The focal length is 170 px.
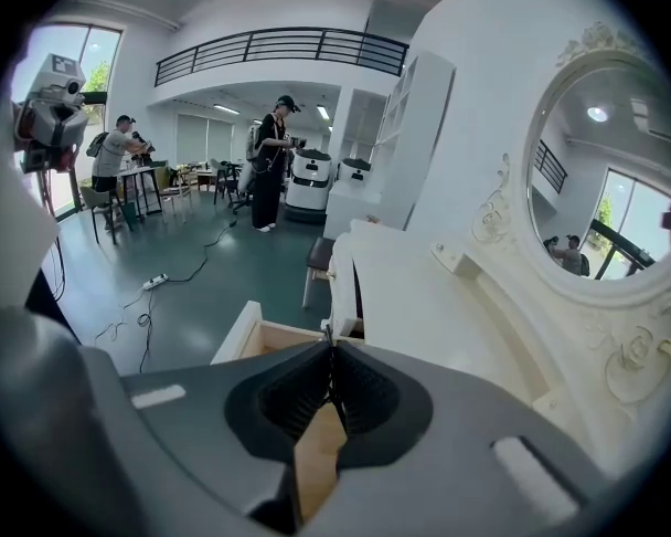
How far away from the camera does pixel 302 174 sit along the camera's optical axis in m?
2.15

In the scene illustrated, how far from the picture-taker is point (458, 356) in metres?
0.23

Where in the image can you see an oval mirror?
(613, 206)

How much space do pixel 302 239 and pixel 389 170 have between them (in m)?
1.38

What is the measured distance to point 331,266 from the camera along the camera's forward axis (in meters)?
0.56

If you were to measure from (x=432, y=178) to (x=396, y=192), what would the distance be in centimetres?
26.1

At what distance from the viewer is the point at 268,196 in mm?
1826

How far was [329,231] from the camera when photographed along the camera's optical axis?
129.5cm

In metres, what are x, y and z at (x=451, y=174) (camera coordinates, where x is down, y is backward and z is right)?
(-0.486, -0.690, 0.607)

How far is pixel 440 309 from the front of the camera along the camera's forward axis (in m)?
0.32

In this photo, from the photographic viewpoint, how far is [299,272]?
5.125 ft

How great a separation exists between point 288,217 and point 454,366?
2.62 metres

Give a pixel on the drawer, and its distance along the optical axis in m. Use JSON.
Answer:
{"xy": [246, 334], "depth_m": 0.235}

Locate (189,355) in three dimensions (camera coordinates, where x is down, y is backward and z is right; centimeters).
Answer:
(51.0, -72.2, -84.3)

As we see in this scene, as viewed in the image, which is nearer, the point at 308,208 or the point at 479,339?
the point at 479,339

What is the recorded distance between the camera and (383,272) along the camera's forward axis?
40.0 centimetres

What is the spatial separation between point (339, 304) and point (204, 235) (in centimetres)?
212.1

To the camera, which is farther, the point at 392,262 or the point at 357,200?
the point at 357,200

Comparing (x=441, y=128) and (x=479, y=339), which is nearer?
(x=479, y=339)
